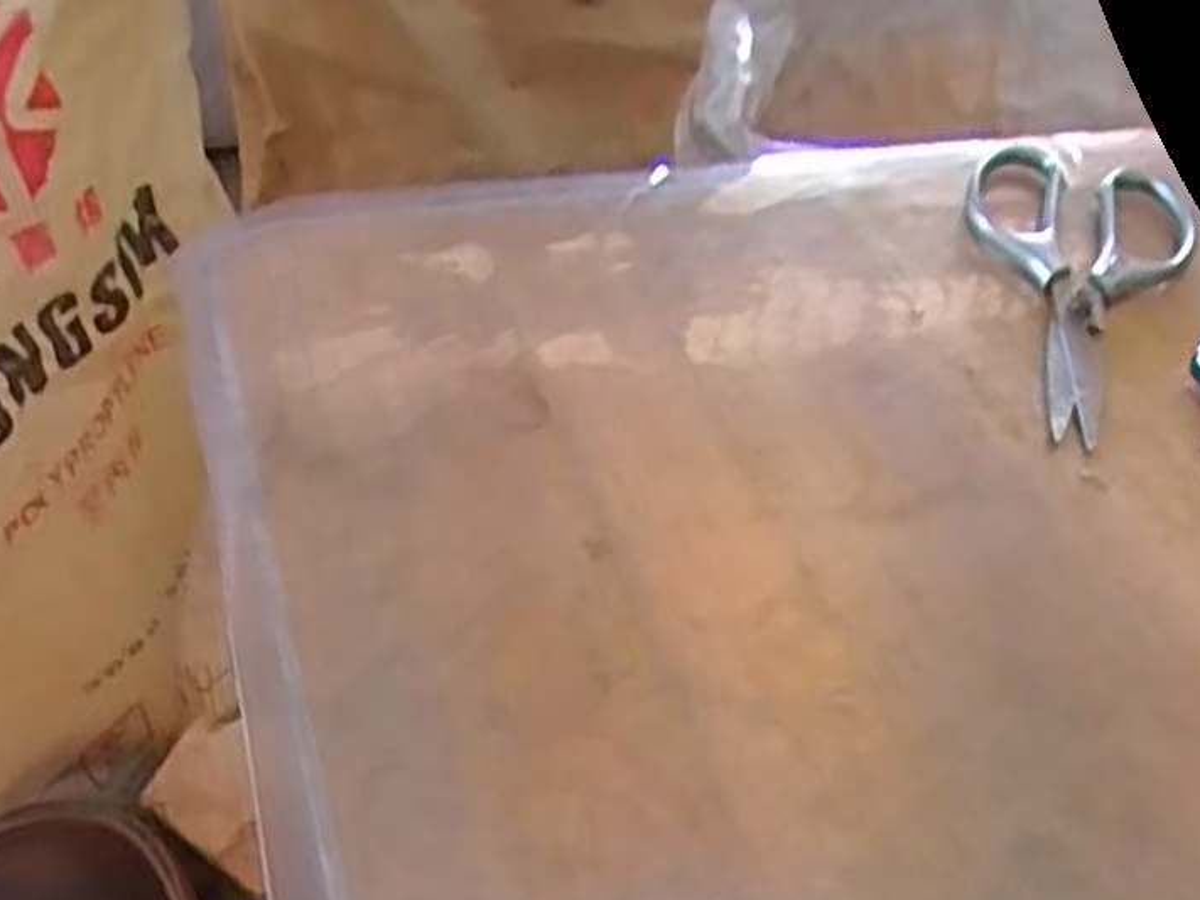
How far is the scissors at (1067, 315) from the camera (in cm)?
49.6
